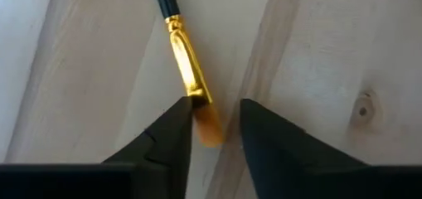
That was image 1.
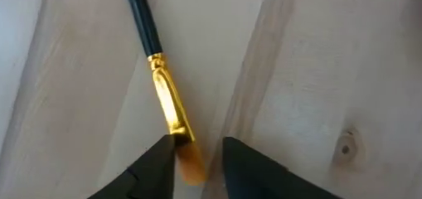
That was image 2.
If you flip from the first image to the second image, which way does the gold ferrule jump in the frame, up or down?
down

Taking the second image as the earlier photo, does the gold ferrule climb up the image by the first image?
yes

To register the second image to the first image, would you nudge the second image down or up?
up

